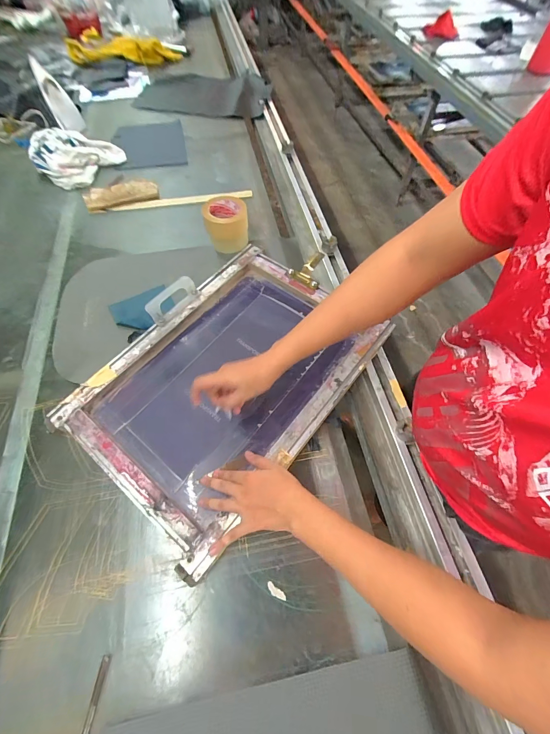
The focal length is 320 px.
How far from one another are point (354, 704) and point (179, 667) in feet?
0.76

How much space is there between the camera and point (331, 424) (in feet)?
1.95

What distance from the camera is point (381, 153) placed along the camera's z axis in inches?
86.51

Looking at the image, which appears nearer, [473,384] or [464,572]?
[473,384]

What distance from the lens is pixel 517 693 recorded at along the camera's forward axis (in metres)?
0.24

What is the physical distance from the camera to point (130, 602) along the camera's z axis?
0.46 metres

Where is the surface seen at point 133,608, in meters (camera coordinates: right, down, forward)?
(-0.204, 0.347, 0.454)

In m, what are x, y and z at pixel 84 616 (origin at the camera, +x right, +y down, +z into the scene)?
(-0.268, 0.351, 0.443)

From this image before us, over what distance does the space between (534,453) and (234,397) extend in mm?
367

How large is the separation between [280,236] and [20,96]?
118.7cm

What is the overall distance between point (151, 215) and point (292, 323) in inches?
22.04

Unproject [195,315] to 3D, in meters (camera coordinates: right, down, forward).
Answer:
(-0.172, -0.111, 0.683)

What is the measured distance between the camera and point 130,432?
1.872 ft

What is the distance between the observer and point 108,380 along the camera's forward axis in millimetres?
604

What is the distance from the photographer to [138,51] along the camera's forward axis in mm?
1356

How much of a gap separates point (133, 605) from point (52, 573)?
13.3 centimetres

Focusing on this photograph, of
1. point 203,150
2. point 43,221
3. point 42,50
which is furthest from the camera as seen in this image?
point 42,50

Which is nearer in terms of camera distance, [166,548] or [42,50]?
[166,548]

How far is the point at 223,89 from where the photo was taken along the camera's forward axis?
1.28 m

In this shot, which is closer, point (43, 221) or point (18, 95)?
point (43, 221)

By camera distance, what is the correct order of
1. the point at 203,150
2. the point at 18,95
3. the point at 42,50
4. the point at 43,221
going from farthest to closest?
the point at 42,50 → the point at 18,95 → the point at 203,150 → the point at 43,221

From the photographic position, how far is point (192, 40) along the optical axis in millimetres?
1435

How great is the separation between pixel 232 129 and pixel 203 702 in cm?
147.6
